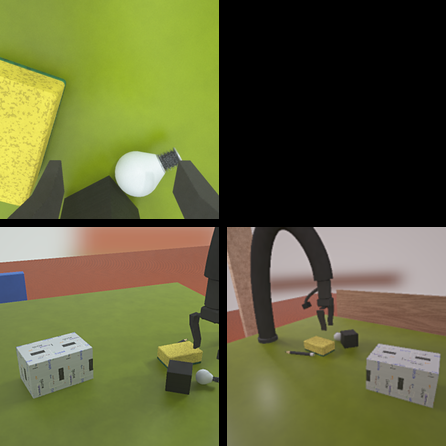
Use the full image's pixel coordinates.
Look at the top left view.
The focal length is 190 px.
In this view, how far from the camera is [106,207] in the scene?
0.521 feet

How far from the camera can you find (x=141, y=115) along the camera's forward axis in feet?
0.547

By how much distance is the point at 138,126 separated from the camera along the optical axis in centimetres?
17.1

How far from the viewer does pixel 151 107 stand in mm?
164

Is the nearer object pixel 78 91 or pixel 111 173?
pixel 78 91

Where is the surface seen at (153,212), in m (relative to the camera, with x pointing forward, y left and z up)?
(0.216, -0.049, -0.116)

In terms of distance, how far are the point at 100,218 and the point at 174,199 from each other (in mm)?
96

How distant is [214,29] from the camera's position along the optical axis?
14.1cm

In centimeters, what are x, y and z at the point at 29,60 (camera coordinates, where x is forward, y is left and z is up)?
(14.3, 6.2, 3.8)

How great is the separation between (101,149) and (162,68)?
91 millimetres

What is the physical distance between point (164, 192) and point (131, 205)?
0.038m

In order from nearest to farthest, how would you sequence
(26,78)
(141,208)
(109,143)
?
(26,78)
(109,143)
(141,208)

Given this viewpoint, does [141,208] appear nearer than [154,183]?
No

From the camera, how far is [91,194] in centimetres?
18.2

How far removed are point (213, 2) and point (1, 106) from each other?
15.8 cm

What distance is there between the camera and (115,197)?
0.175 meters

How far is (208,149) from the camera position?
18.4 cm

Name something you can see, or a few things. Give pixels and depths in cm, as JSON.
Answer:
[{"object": "bulb", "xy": [143, 171], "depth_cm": 15.1}, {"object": "sponge", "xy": [0, 125], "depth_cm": 12.1}]
